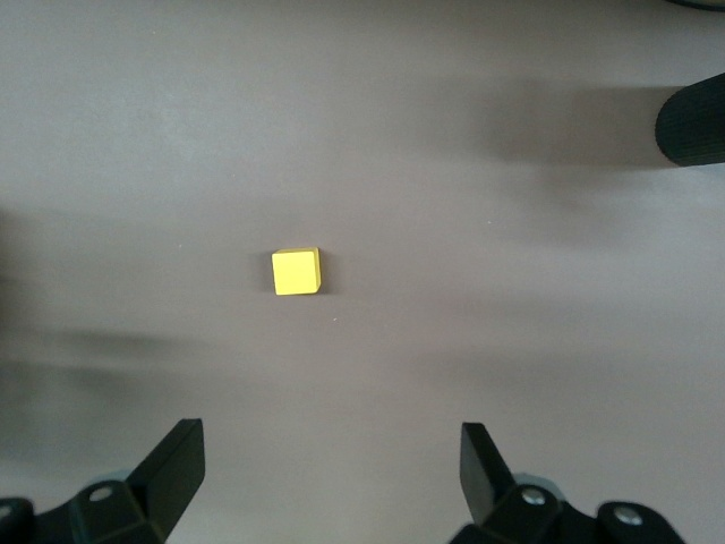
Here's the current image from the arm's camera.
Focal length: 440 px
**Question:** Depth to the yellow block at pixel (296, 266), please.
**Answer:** 51.3 cm

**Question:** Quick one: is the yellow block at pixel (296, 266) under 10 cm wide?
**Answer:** yep

